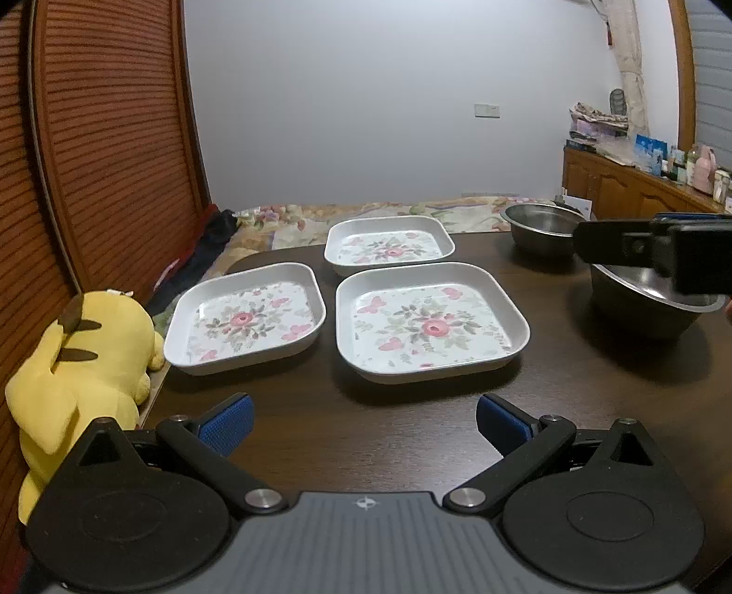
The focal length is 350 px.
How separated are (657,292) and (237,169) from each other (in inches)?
87.27

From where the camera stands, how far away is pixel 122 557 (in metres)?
0.03

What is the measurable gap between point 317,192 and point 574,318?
2.01 meters

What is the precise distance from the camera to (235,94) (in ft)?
5.75

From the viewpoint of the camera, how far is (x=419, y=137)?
76.13 inches

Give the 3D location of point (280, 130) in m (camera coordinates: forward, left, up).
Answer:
(1.893, 0.519, 1.018)

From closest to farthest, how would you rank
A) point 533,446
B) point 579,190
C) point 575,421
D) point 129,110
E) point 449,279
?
point 533,446 < point 575,421 < point 449,279 < point 129,110 < point 579,190

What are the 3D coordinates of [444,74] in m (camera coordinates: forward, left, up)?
(1.726, -0.461, 1.341)

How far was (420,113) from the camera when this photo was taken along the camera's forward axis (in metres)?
1.86

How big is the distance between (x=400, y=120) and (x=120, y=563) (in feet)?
7.11

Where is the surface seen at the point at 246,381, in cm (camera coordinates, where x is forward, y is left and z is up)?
(24.7, 9.1, -6.3)

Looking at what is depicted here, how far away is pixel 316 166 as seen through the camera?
2.02 metres

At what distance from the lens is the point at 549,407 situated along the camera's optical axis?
19.9 cm

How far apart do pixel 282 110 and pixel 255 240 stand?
116.5 centimetres

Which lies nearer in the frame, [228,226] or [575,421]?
[575,421]

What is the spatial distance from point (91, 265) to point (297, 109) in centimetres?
162.7

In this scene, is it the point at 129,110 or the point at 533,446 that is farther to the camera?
the point at 129,110

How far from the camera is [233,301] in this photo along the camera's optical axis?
0.35m

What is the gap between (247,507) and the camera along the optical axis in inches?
2.16

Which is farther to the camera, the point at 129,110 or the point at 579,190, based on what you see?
the point at 579,190

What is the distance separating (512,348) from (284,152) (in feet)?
6.72

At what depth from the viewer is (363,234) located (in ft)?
1.54

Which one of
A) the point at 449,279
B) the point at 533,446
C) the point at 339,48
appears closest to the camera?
the point at 533,446
